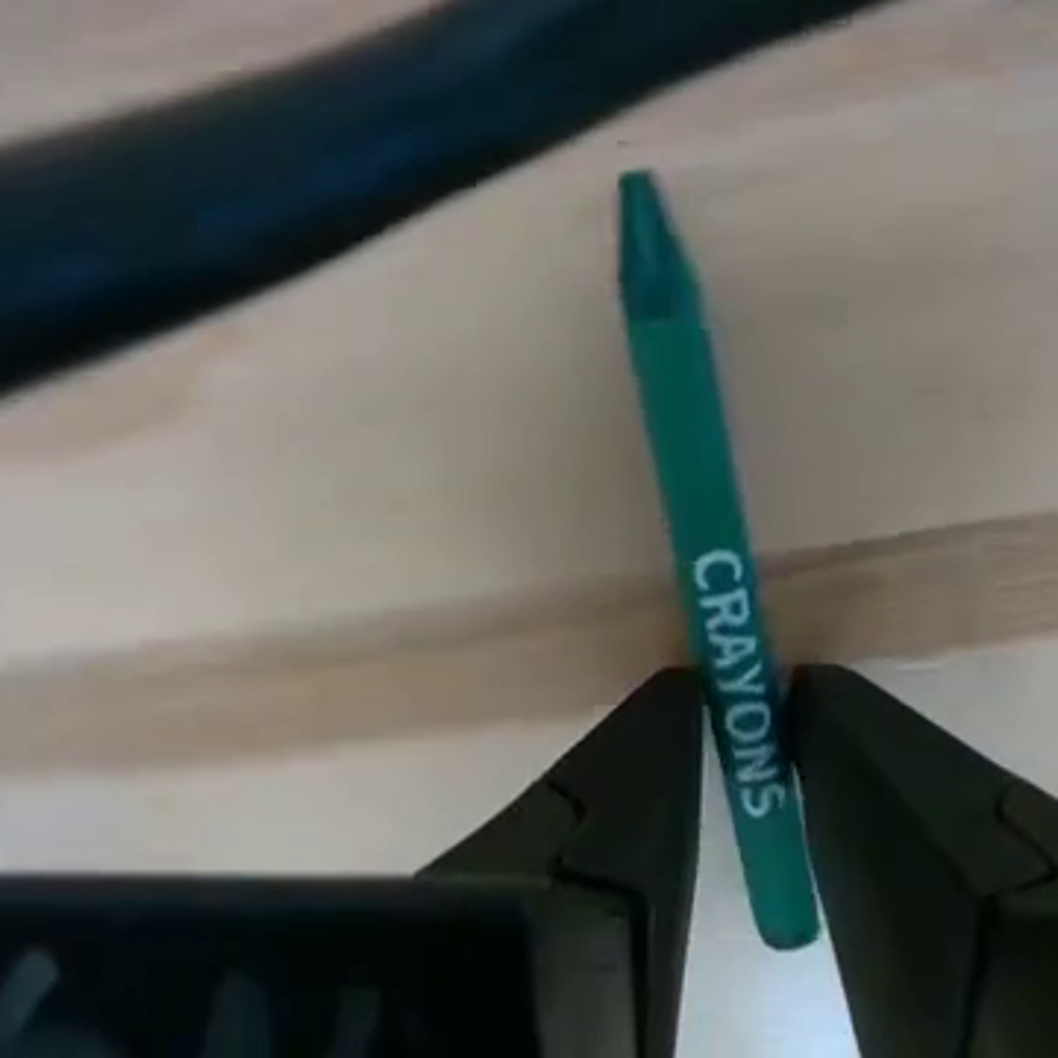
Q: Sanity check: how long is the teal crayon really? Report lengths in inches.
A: roughly 3 inches
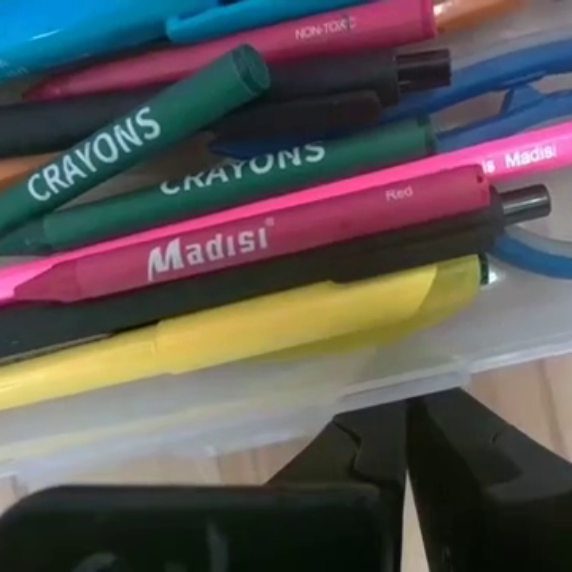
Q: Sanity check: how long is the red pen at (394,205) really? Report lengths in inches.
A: roughly 3 inches
